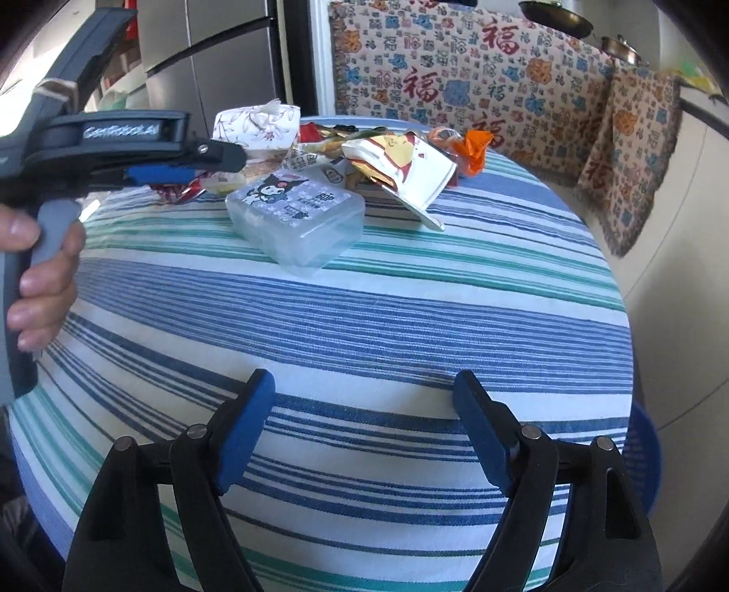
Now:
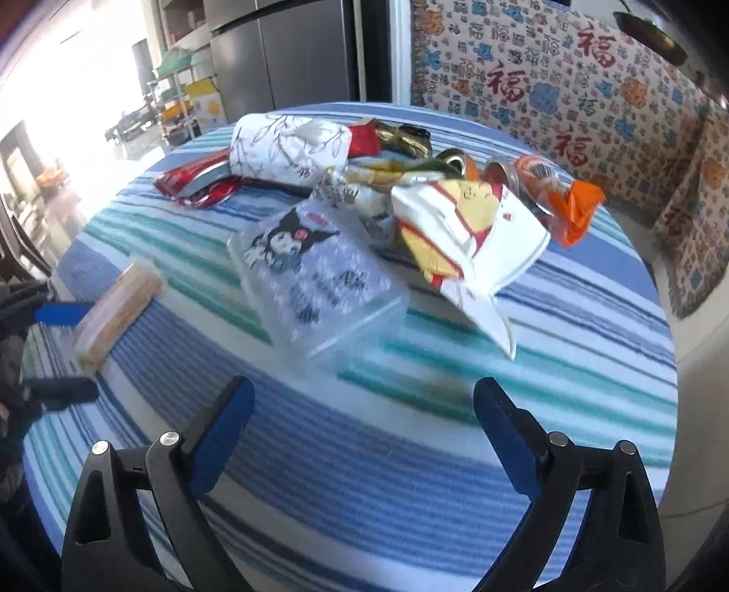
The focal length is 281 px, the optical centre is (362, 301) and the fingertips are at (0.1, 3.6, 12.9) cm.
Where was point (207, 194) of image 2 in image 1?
[188, 187]
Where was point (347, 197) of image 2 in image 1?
[310, 160]
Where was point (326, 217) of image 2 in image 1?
[297, 174]
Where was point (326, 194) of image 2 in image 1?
[293, 165]
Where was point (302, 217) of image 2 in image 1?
[279, 177]
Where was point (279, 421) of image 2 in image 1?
[285, 303]
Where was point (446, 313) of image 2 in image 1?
[391, 225]
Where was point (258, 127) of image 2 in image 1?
[233, 113]
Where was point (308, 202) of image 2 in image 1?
[280, 170]
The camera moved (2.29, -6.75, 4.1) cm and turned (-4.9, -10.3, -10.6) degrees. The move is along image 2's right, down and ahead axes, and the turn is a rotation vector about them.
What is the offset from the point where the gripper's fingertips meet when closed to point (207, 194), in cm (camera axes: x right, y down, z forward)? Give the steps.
In image 1: (188, 187)
Lens distortion: too large to triangulate
Estimated depth ≈ 18.7 cm
Right of the camera ≈ -12.3 cm
Down from the camera ≈ -8.5 cm
Offset = (right, down, depth) − fingertips = (-12.3, -8.5, 18.7) − (0.1, 3.6, 12.9) = (-12.4, -12.1, 5.8) cm
Is that point where the fingertips would close? no
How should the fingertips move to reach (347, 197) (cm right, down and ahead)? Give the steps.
In image 1: (310, 160)
Lens distortion: too large to triangulate
Estimated depth ≈ 13.4 cm
Right of the camera ≈ -0.7 cm
Down from the camera ≈ -5.2 cm
Offset = (right, down, depth) − fingertips = (-0.7, -5.2, 13.4) − (0.1, 3.6, 12.9) = (-0.8, -8.8, 0.5) cm
Is that point where the fingertips would close? no
